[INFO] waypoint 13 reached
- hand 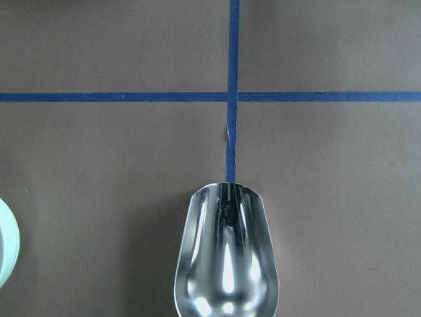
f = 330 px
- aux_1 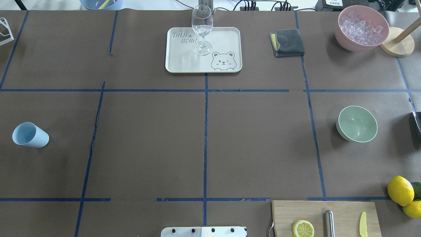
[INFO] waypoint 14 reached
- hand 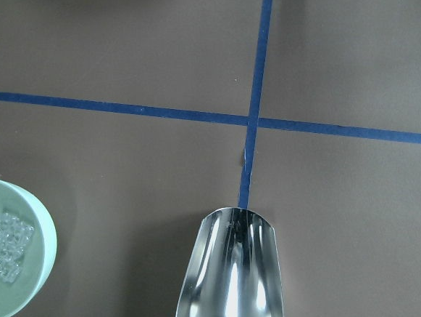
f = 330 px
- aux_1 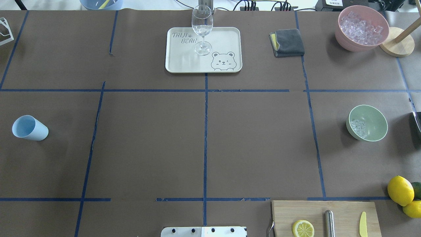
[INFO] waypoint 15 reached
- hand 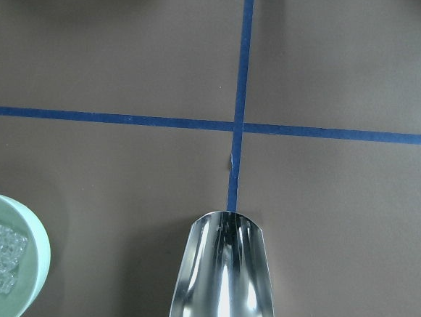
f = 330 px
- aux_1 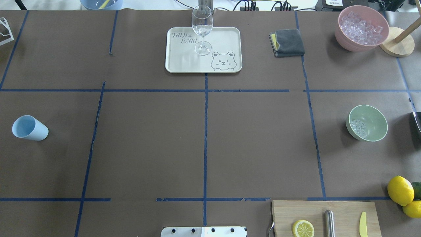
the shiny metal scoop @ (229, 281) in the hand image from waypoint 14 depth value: 317 millimetres.
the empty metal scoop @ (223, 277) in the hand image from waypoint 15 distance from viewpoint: 326 millimetres.
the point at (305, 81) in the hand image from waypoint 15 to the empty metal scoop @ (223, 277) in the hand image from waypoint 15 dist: 218 millimetres.
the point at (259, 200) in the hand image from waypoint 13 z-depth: 342 millimetres.
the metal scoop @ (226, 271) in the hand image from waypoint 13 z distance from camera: 323 millimetres.
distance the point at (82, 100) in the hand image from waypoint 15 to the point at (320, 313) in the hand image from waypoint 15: 340 millimetres.
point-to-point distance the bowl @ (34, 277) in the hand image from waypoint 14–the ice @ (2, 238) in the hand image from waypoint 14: 56 millimetres.
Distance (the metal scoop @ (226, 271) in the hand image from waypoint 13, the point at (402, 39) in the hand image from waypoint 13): 290 millimetres.
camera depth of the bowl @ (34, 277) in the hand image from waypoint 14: 352 millimetres.
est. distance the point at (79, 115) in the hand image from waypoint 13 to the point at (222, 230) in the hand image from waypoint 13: 200 millimetres.
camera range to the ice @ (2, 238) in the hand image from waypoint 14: 360 millimetres.
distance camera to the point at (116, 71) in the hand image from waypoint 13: 366 millimetres.
